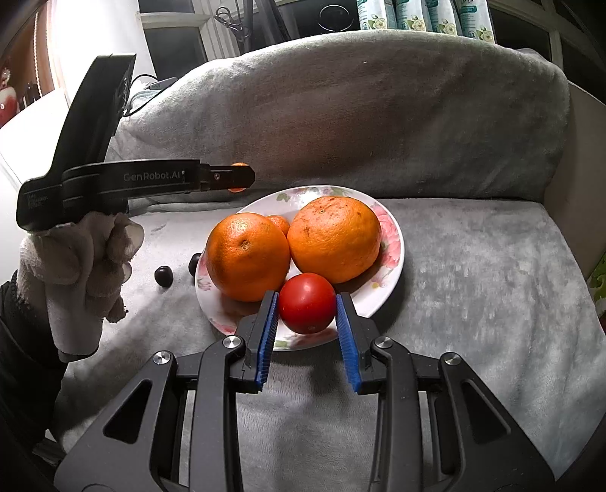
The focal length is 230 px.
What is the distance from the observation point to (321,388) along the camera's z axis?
5.02 inches

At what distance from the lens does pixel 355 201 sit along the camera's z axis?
169mm

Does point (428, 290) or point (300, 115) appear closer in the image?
point (428, 290)

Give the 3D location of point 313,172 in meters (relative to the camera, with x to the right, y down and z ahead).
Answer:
(0.011, -0.077, 0.264)

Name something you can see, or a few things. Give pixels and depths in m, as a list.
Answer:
- red tomato (307, 303): 0.109 m

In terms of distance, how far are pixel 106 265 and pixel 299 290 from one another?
0.129 m

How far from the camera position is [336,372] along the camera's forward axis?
13.4 cm

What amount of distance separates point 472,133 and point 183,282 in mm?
353

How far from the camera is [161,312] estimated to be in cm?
20.2

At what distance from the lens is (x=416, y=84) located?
0.168 metres

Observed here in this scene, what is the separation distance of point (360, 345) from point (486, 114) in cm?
25.1

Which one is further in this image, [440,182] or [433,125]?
[440,182]

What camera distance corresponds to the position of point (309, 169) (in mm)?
261

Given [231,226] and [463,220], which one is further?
[463,220]

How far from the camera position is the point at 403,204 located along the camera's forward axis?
0.246 metres

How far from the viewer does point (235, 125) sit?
231mm

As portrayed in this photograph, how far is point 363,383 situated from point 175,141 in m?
0.329

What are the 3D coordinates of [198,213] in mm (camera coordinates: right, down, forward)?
(-162, -39, 331)
